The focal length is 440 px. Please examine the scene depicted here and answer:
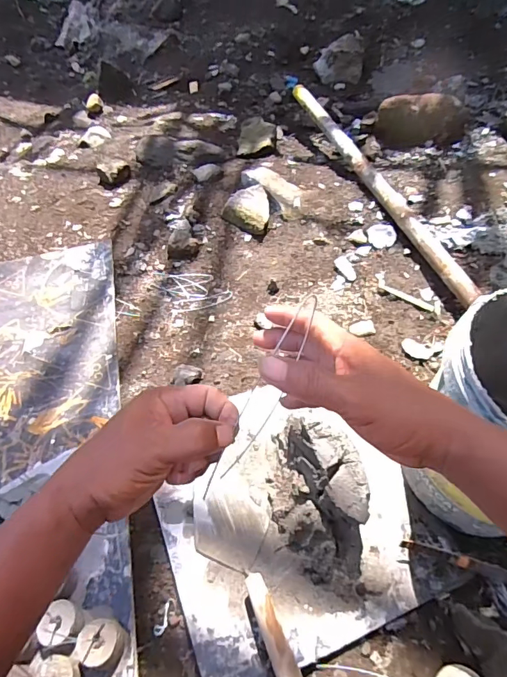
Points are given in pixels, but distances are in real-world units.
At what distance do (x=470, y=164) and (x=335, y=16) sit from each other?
115.0 centimetres

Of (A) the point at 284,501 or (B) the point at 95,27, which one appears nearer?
(A) the point at 284,501

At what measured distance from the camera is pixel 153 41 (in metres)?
2.051

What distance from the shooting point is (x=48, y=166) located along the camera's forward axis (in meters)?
1.405

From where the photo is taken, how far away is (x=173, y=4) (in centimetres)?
219.3

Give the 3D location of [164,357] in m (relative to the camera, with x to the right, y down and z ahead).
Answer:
(-0.193, 0.041, 0.961)

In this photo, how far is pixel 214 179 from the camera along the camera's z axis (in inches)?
50.92

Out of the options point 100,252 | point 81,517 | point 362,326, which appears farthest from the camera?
point 100,252

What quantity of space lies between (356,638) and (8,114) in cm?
212.9

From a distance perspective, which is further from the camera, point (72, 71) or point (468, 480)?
point (72, 71)

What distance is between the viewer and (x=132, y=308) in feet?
3.447

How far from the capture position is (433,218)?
3.909 feet

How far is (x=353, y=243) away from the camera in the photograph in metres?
1.163

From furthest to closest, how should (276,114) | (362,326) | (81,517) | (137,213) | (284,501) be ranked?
1. (276,114)
2. (137,213)
3. (362,326)
4. (284,501)
5. (81,517)

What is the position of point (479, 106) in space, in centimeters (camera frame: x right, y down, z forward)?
(78.3, -80.5, 154.2)

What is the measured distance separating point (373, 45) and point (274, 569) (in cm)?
203.5

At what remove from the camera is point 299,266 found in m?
1.122

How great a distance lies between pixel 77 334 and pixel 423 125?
3.940 feet

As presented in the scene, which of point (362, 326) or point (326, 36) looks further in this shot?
point (326, 36)

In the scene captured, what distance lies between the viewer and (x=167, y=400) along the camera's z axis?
0.339 m

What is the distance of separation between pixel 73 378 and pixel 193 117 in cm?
117.5

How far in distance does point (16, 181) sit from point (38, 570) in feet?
4.463

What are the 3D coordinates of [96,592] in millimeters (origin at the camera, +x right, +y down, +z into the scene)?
(-231, 375, 657)
